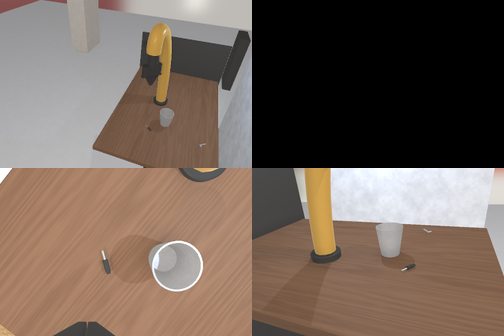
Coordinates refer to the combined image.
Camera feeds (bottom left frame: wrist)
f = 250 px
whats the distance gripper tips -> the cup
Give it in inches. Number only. 13.0
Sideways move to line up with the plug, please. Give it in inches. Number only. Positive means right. 0.6
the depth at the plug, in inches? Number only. 17.9
